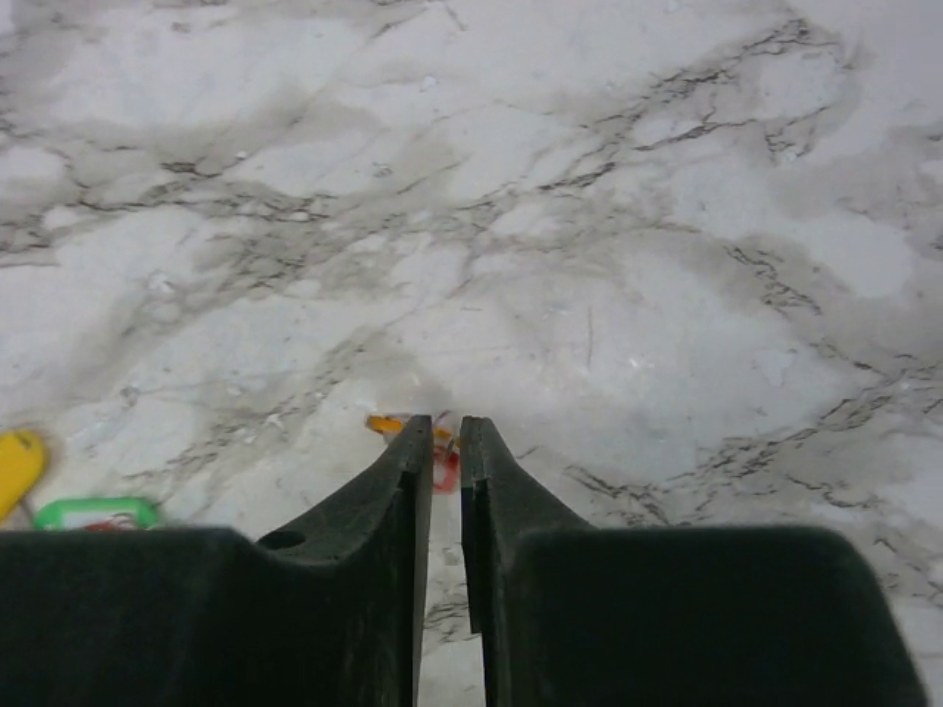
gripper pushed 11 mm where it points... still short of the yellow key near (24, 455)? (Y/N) Y
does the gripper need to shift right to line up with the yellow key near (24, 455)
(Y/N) N
